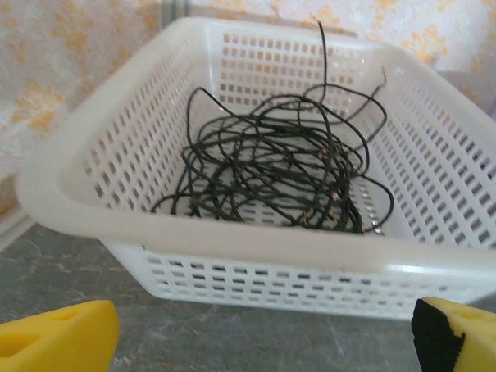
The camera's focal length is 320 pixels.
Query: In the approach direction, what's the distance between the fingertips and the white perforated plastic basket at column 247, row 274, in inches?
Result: 2.1 in forward.
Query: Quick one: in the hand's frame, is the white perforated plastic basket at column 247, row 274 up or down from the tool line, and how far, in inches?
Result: 1.1 in down.
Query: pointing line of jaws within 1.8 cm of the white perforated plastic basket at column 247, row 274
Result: No.
